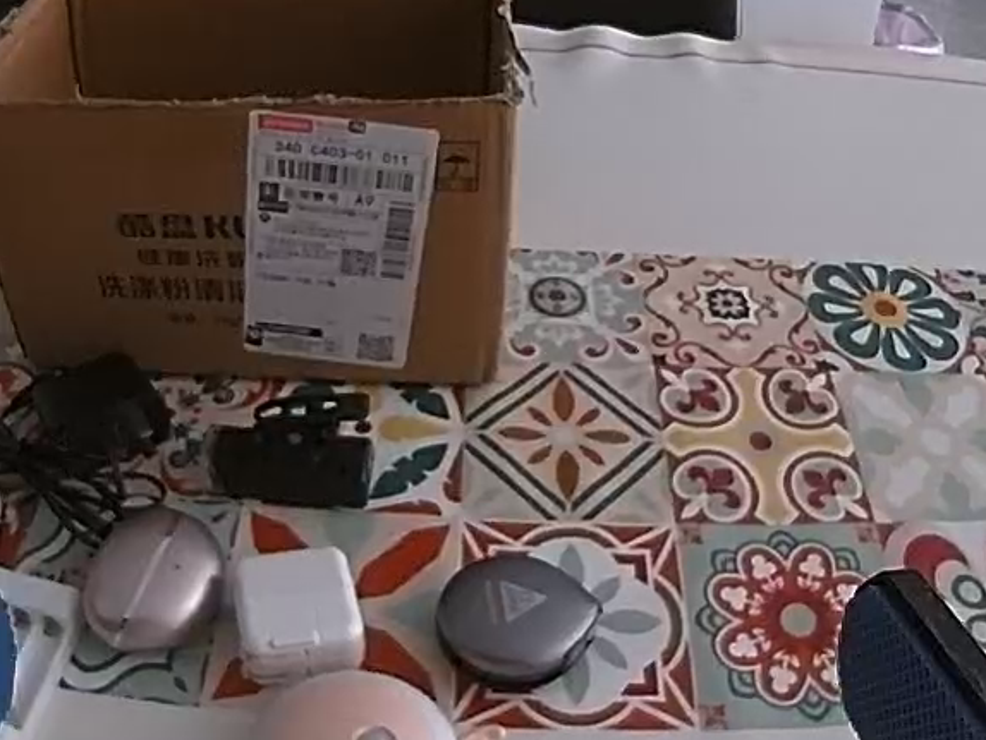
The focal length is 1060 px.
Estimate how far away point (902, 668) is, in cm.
9.5
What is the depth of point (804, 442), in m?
0.47
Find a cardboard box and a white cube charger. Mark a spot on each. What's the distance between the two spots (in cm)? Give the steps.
Cardboard box: at (213, 160), depth ≈ 42.3 cm
White cube charger: at (299, 617), depth ≈ 36.7 cm
Gap across the image ≈ 17.5 cm
Depth gap = 42.3 - 36.7 = 5.6 cm
Distance = sqrt(gap across the image^2 + depth gap^2) = sqrt(17.5^2 + 5.6^2) = 18.4 cm
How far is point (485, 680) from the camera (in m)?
0.37
